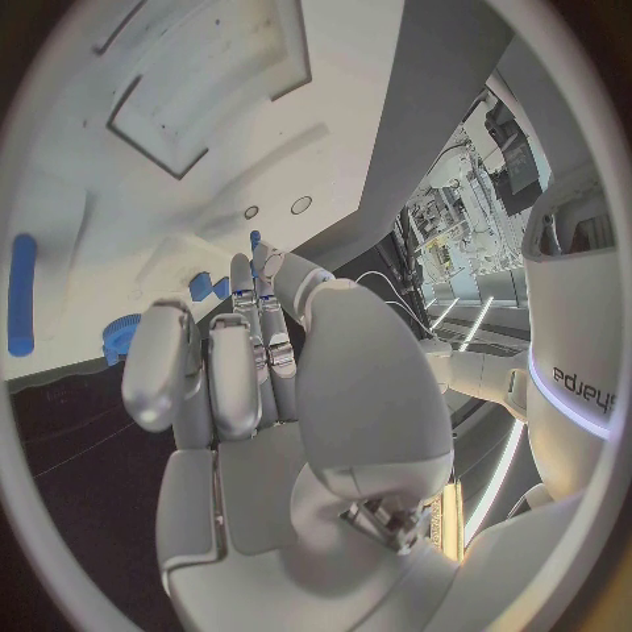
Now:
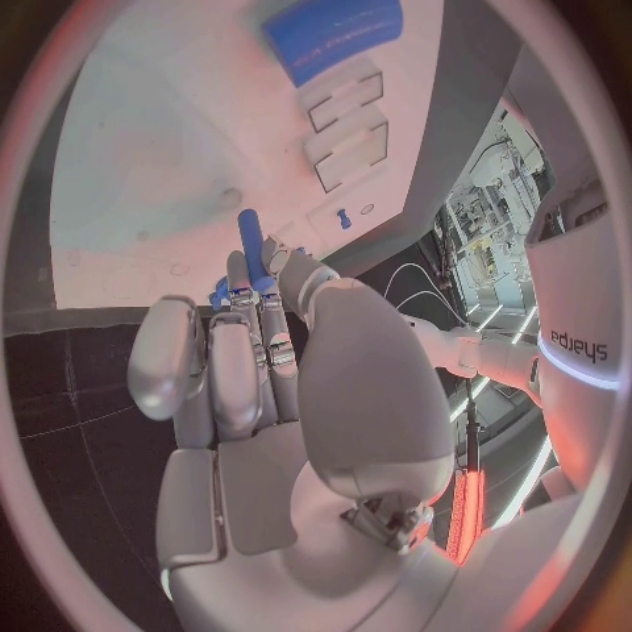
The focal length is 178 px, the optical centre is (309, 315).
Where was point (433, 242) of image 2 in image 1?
[393, 245]
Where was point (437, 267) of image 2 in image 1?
[398, 271]
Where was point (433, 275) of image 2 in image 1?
[395, 281]
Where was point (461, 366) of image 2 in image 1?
hidden
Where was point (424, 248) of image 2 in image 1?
[384, 251]
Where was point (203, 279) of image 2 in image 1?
[83, 333]
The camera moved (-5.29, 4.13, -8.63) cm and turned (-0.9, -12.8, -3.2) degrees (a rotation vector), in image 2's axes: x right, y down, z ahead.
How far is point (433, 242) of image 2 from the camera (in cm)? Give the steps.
Match in image 1: (393, 245)
Lens distortion: too large to triangulate
Estimated depth ≈ 68.1 cm
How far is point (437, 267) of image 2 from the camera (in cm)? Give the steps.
Match in image 1: (398, 271)
Lens distortion: too large to triangulate
Estimated depth ≈ 66.0 cm
